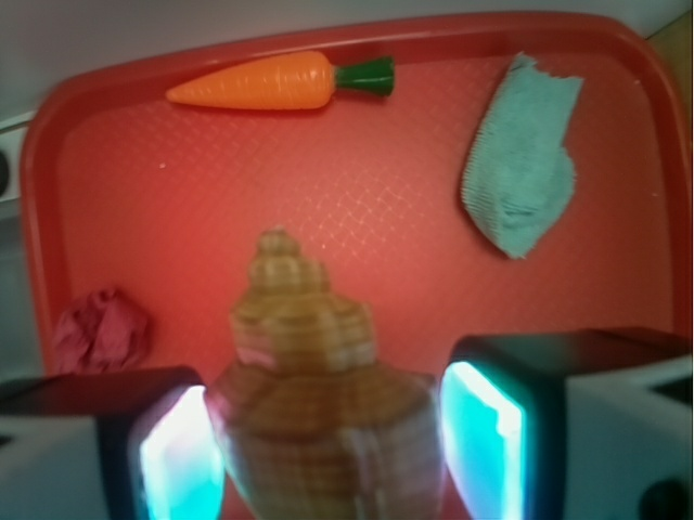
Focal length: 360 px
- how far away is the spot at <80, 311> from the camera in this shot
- Seen from the camera, the spot at <80, 311> lies at a depth of 18 cm.
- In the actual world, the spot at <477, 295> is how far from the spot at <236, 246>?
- The distance from the spot at <477, 295> to the spot at <236, 246> is 14 cm.
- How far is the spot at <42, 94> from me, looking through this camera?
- Along the camera's viewing axis, the spot at <42, 94> is 20 cm out.
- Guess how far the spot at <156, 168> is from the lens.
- The camera's distance to the spot at <156, 168> comes out to 21 cm.
